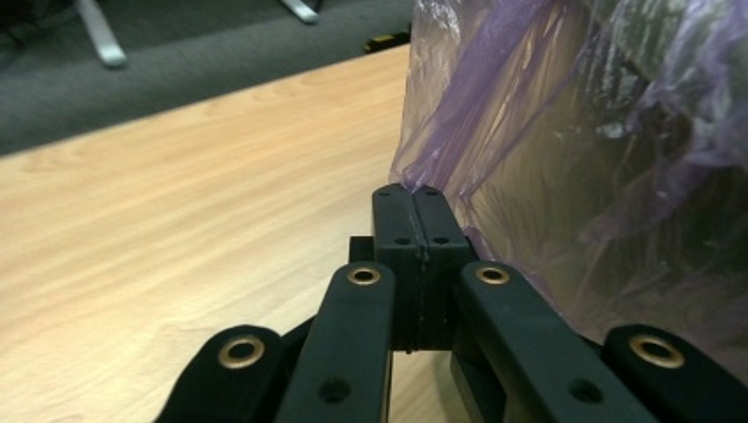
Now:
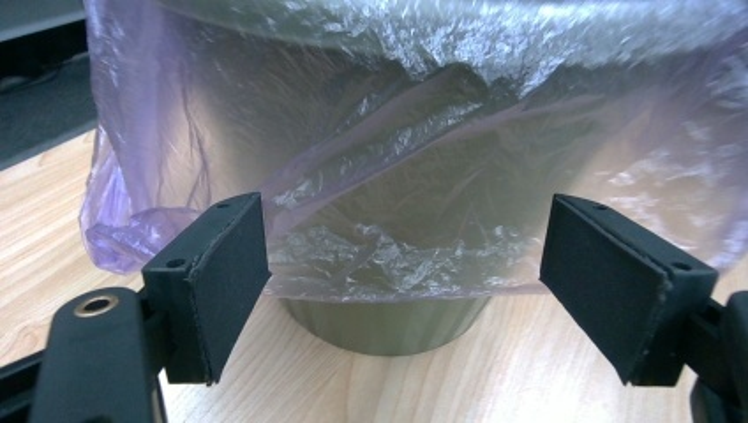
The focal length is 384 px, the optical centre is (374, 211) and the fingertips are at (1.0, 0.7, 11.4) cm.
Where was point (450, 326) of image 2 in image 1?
out of view
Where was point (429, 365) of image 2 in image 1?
out of view
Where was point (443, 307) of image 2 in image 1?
out of view
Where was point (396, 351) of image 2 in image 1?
out of view
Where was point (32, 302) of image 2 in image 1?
[178, 293]
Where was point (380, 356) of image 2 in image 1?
out of view
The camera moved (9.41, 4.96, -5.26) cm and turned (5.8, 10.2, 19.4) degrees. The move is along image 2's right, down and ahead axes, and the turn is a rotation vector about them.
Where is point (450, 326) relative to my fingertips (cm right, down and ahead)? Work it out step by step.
Match in image 1: out of view, so can't triangulate
Depth ≈ 21.9 cm
Right of the camera = (x - centre x) × depth / focal length = (450 - 374) × 21.9 / 384 = 4.3 cm
Down from the camera = (y - centre y) × depth / focal length = (326 - 211) × 21.9 / 384 = 6.6 cm
Offset = (right, down, depth) - fingertips = (4.3, 6.6, 21.9) - (1.0, 0.7, 11.4) = (3.3, 5.9, 10.5) cm
If I closed now, would that point be between the fingertips? no
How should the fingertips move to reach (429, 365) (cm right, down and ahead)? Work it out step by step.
Match in image 1: out of view, so can't triangulate
Depth ≈ 22.6 cm
Right of the camera = (x - centre x) × depth / focal length = (429 - 374) × 22.6 / 384 = 3.2 cm
Down from the camera = (y - centre y) × depth / focal length = (365 - 211) × 22.6 / 384 = 9.1 cm
Offset = (right, down, depth) - fingertips = (3.2, 9.1, 22.6) - (1.0, 0.7, 11.4) = (2.2, 8.4, 11.2) cm
If I closed now, would that point be between the fingertips? no
